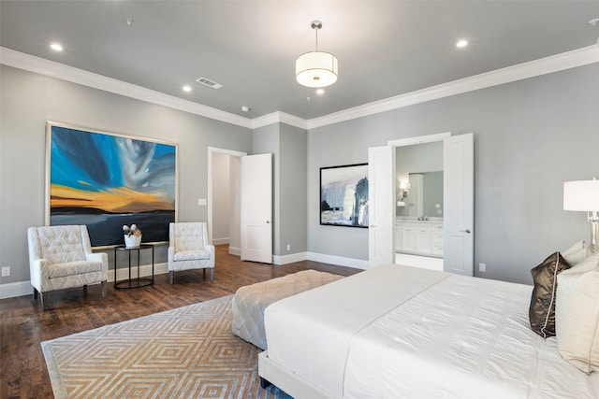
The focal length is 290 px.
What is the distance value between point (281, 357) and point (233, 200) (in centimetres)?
577

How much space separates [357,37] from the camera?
3201mm

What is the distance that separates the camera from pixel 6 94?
358 centimetres

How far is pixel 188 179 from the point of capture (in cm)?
532

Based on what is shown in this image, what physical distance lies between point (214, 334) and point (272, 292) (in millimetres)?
757

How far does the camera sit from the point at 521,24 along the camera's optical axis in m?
2.97

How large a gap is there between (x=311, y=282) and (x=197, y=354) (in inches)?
43.6

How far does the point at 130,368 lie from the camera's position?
2141 mm

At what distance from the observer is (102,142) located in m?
4.32

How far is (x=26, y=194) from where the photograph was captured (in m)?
3.73

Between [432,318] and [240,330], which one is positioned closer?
[432,318]

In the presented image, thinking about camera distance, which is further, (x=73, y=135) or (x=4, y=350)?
(x=73, y=135)

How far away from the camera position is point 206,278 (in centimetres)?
475

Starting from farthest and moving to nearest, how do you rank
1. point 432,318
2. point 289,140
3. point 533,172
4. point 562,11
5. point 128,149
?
point 289,140, point 128,149, point 533,172, point 562,11, point 432,318

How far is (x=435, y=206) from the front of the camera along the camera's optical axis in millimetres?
7277

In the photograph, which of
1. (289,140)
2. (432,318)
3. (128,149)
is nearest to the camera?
(432,318)

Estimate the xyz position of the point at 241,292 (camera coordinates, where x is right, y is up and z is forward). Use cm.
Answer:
(-51, -82, 260)

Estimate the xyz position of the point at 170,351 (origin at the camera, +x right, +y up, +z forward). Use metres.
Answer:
(-1.05, -1.24, 2.39)

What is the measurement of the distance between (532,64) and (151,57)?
4826 mm

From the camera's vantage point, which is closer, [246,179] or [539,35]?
[539,35]

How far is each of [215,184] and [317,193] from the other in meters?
4.09

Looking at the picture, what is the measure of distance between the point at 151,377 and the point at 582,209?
3.74 meters

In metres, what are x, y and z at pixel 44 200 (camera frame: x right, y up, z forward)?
(-3.35, -0.01, 3.85)
